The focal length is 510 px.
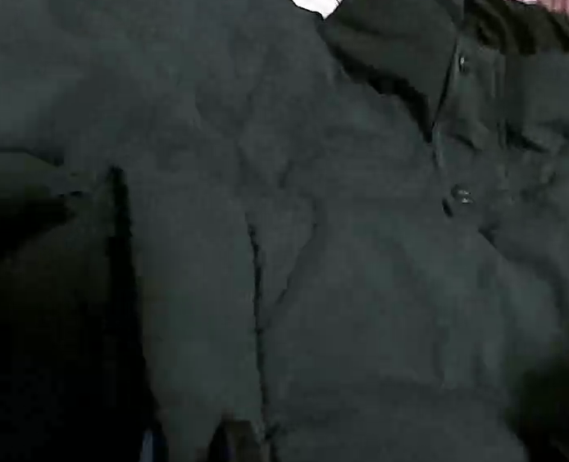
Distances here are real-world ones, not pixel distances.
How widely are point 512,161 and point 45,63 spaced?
0.907 ft

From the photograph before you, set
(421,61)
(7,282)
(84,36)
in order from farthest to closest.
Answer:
(421,61) > (84,36) > (7,282)

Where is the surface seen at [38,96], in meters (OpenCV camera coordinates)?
(-0.071, -0.043, 0.135)

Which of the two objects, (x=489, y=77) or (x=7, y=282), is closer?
(x=7, y=282)

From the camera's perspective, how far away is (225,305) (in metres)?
0.128

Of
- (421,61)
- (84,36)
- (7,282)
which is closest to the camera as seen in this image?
(7,282)

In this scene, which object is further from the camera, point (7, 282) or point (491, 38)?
point (491, 38)

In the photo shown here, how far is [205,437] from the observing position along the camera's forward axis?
106 mm

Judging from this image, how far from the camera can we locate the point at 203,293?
0.411ft

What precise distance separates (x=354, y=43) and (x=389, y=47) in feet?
0.071

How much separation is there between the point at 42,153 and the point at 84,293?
0.047 metres

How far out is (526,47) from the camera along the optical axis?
0.313 metres

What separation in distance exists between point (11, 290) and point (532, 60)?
13.19 inches

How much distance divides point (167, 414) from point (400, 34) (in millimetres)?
264

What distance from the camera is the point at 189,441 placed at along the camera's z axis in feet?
0.339

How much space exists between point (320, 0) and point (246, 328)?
0.330 m

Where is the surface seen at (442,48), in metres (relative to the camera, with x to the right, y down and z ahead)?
(0.100, -0.114, 0.289)

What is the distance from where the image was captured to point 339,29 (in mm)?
299

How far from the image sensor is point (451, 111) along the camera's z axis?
0.306 meters

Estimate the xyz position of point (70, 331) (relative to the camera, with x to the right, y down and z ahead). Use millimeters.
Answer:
(-48, 22, 105)

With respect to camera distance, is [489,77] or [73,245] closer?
[73,245]

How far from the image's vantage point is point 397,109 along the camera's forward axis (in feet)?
0.968

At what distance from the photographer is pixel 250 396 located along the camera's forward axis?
11.9 cm
